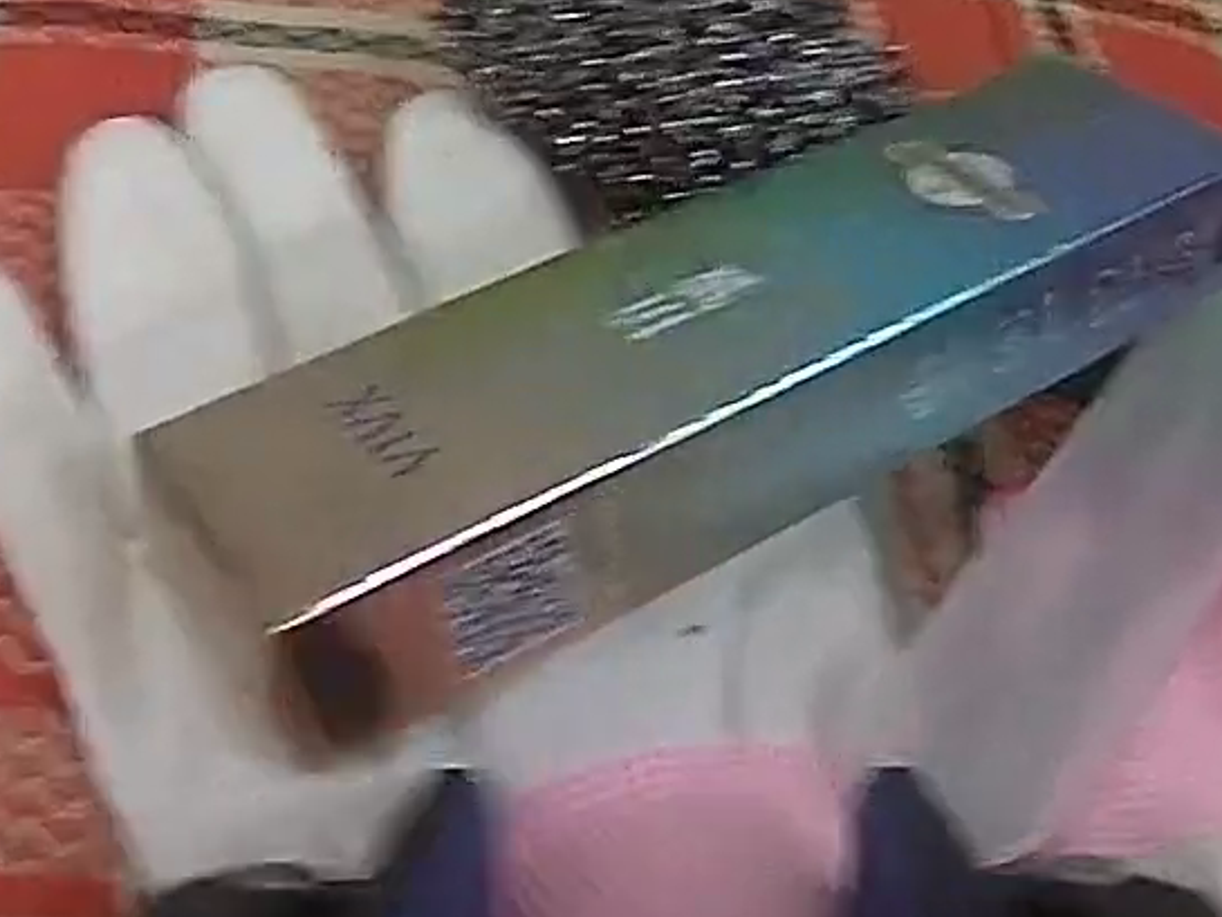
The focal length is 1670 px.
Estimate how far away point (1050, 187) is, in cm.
21.1
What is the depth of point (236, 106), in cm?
22.7
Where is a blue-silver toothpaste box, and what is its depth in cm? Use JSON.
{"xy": [528, 458], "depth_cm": 17.3}
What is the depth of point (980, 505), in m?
0.230
